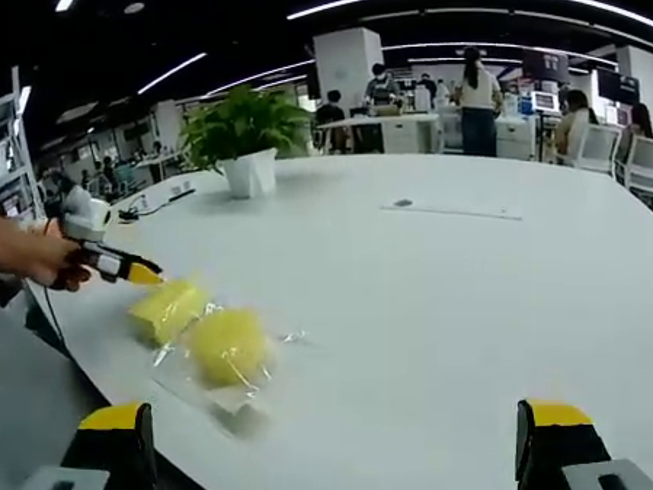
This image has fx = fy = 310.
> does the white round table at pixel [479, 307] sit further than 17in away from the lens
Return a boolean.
False
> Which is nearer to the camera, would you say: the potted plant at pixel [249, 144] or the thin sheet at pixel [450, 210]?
Going with the thin sheet.
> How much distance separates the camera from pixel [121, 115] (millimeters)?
4832mm, roughly.
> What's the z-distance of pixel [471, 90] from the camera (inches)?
Close to 89.3in.
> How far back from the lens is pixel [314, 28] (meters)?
I'd say 4.659m.
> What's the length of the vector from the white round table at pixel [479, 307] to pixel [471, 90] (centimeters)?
roughly 269.0cm
